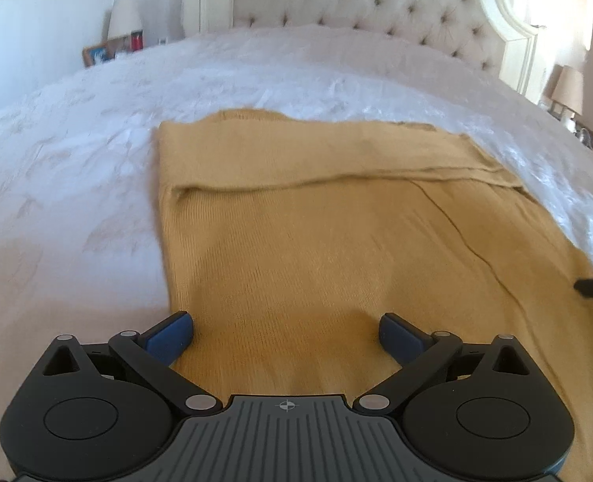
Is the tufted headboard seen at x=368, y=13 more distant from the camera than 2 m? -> no
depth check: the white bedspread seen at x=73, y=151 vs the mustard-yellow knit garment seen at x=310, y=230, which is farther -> the white bedspread
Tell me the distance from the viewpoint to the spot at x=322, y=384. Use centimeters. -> ~11.1 cm
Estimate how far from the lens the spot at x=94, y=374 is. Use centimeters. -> ~5.9 cm
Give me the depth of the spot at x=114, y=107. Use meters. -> ~0.333 m
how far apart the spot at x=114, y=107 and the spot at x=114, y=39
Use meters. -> ~1.335 m
